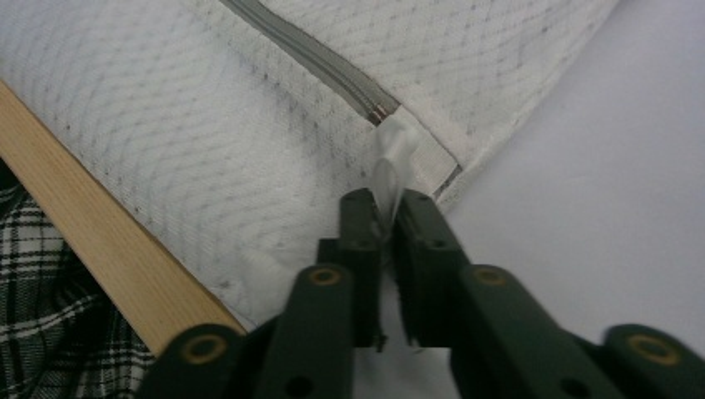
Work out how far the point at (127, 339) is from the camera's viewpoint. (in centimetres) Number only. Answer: 18.5
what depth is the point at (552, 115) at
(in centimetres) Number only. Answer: 14.2
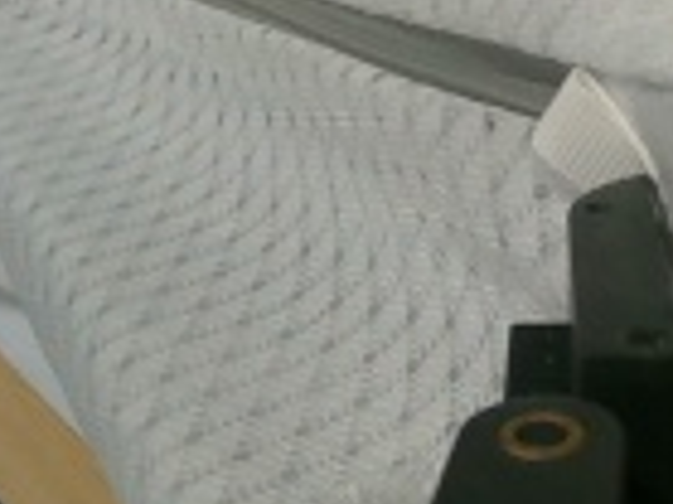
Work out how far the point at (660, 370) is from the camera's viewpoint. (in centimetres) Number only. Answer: 7.4
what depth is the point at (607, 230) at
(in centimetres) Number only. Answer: 9.6
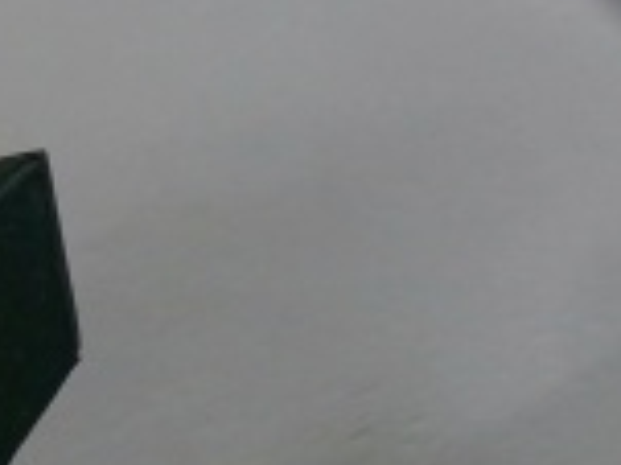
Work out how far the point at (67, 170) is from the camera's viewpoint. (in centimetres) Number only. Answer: 17.6
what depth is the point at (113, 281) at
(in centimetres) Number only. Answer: 16.1
